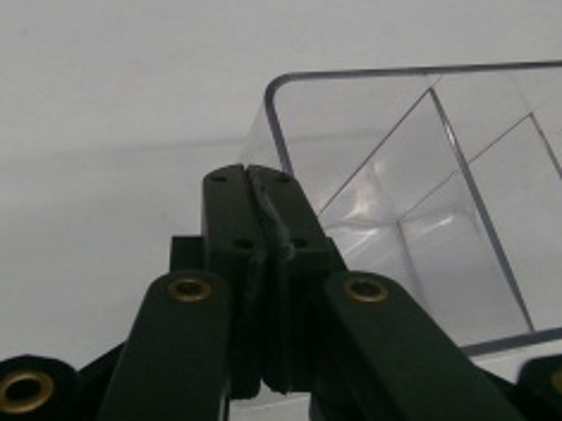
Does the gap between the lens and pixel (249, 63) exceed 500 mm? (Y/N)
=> N
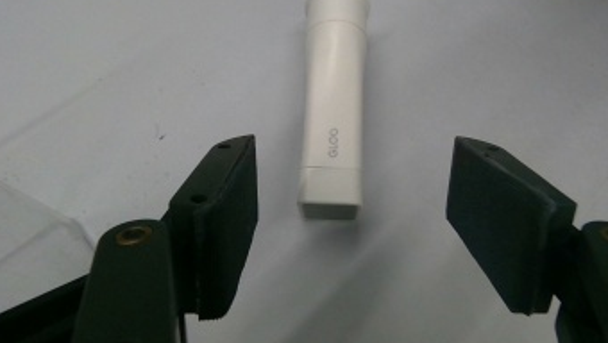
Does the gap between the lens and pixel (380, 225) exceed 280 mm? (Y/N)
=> N
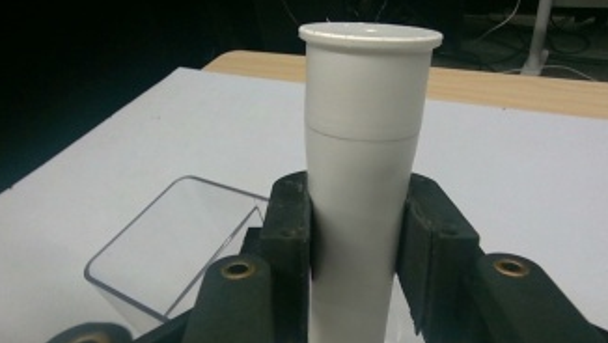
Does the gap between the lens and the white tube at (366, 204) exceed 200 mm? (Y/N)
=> N
